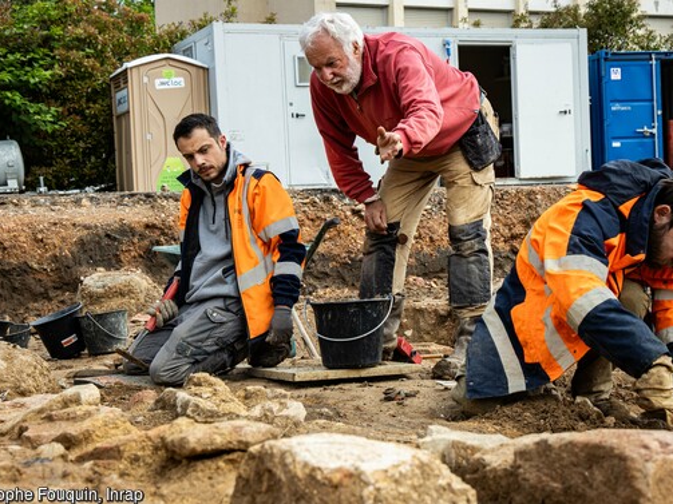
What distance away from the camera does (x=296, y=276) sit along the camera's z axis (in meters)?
5.08

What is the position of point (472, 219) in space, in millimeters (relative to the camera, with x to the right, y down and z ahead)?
(682, -161, 5187)

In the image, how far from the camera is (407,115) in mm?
4734

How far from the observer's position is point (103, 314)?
22.1 feet

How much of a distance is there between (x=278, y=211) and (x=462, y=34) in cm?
967

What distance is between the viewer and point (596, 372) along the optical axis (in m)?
4.16

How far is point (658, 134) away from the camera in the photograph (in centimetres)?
1486

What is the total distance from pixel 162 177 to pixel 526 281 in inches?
383

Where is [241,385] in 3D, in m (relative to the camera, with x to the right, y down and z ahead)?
(-0.46, 0.64, 5.03)

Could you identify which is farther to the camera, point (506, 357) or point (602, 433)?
point (506, 357)

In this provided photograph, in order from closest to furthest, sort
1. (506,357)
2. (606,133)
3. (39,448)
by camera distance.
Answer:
1. (39,448)
2. (506,357)
3. (606,133)

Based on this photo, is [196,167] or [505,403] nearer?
[505,403]

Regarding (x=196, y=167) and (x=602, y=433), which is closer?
(x=602, y=433)

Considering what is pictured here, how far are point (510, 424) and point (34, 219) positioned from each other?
264 inches

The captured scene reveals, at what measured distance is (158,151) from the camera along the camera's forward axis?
13.1 metres

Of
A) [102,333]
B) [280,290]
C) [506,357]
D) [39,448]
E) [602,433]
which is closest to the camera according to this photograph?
[602,433]

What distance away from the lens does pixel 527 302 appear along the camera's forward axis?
3820mm

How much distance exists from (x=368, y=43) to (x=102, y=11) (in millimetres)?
11958

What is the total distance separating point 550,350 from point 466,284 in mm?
1378

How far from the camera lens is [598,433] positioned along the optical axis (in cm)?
246

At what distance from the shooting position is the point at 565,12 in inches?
752

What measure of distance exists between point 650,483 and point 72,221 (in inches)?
316

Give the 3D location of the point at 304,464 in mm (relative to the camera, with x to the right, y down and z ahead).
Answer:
(-66, 439, 2150)
